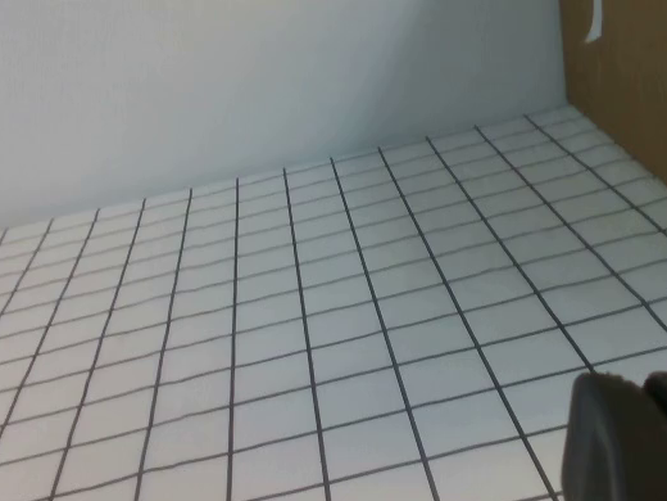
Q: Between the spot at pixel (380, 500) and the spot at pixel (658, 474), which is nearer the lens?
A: spot at pixel (658, 474)
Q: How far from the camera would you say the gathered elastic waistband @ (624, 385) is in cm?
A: Not in view.
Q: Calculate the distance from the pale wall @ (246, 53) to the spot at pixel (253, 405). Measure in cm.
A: 37.1
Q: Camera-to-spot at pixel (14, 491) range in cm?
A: 40.7
